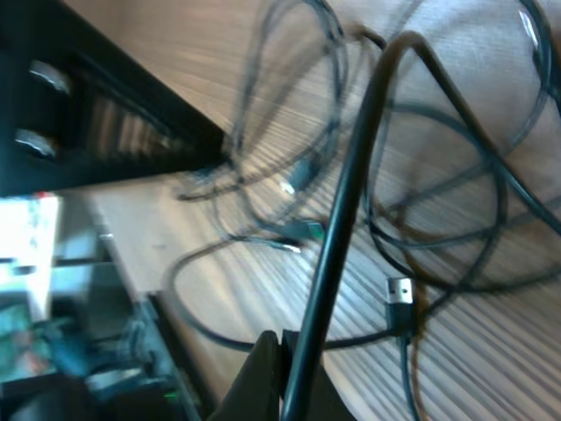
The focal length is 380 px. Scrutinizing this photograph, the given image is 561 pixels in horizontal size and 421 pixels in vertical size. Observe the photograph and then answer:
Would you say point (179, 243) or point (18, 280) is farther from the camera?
point (18, 280)

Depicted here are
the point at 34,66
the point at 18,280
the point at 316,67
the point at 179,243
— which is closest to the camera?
the point at 34,66

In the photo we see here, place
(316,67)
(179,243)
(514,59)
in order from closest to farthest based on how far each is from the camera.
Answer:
(514,59)
(316,67)
(179,243)

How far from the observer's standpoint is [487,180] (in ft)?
0.553

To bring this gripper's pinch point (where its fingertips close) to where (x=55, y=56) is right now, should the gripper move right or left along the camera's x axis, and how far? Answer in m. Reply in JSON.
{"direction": "left", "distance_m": 0.072}

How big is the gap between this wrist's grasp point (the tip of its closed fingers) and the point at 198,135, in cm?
8.8

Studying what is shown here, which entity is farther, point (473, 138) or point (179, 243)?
point (179, 243)

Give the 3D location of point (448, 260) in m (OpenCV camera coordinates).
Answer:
(0.081, 0.024, 0.182)

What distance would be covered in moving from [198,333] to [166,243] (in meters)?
0.122

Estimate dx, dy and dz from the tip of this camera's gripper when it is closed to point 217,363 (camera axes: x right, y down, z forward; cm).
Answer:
(-5.9, 10.7, 25.7)

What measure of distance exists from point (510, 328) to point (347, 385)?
10.6 centimetres

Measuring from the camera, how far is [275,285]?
28.8 cm

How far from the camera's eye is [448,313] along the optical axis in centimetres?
18.1

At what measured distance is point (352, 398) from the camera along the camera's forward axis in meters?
0.226

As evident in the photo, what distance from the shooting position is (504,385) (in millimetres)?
161

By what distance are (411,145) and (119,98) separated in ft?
0.467

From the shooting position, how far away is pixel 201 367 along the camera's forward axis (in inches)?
14.83

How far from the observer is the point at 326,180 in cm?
24.8

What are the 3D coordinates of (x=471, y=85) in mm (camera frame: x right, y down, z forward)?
(90, -58, 176)

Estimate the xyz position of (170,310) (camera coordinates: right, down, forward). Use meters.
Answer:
(-0.128, 0.116, 0.440)

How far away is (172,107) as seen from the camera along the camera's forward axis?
0.461 feet

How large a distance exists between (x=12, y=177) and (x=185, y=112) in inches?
2.37

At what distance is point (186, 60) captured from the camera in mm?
423

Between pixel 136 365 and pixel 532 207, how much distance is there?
0.415 metres

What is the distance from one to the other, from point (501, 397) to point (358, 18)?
21.6 centimetres

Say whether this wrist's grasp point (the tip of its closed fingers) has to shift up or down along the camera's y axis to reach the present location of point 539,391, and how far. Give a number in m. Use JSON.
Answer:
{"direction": "down", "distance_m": 0.038}
